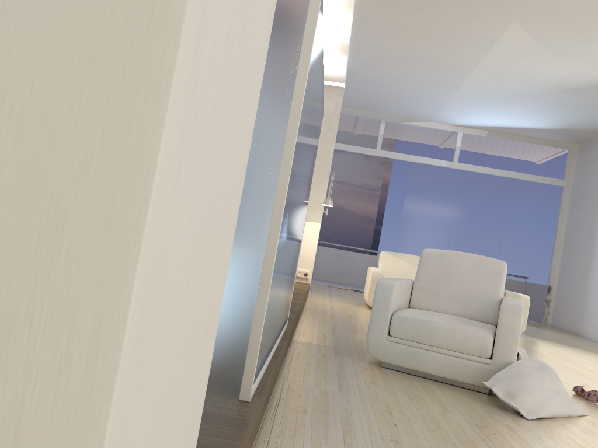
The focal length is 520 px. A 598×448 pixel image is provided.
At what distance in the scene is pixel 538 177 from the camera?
1016cm

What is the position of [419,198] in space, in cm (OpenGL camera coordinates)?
(239, 52, -1028)

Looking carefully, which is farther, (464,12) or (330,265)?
(330,265)

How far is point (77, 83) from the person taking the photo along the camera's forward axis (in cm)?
37

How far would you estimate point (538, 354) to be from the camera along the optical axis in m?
5.47

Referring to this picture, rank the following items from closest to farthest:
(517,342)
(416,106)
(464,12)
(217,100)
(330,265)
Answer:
1. (217,100)
2. (517,342)
3. (464,12)
4. (416,106)
5. (330,265)

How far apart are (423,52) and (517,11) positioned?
5.26 feet

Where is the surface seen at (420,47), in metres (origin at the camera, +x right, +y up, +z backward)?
(1.62, 2.36, -6.91)

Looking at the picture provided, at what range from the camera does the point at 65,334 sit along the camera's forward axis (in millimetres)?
364

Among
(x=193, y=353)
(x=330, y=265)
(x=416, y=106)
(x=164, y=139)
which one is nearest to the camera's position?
(x=164, y=139)

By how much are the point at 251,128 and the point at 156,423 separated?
0.39 meters

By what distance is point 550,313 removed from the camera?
10007 millimetres

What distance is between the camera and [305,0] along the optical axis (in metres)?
1.74

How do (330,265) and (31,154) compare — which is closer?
(31,154)

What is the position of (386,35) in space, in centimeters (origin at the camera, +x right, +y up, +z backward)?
(114, 245, -671)

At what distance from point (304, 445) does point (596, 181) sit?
9.15m

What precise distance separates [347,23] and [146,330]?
19.4 feet

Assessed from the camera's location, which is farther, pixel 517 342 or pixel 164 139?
pixel 517 342

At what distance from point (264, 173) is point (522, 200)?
959 centimetres

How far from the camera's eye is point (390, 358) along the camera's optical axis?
11.0ft

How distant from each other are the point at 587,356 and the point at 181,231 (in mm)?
6749

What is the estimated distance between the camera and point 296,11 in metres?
1.73

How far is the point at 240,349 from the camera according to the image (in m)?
1.68
